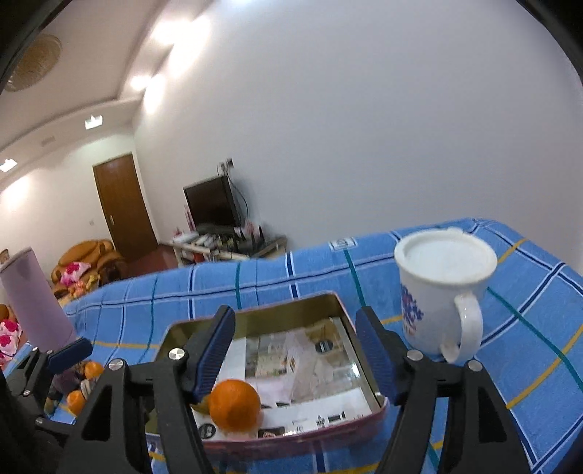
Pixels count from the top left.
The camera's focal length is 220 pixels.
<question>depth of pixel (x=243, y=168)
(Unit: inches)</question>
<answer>Maybe 63.2 in.</answer>
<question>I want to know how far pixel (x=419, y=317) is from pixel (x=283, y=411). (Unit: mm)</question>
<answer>Around 143 mm.</answer>
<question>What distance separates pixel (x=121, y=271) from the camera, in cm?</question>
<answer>It's 253.8 cm away.</answer>
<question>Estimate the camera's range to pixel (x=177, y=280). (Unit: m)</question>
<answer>It's about 0.318 m away.</answer>
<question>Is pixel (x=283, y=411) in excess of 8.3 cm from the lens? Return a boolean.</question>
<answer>true</answer>
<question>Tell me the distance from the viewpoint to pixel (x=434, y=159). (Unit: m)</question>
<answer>0.809 m.</answer>
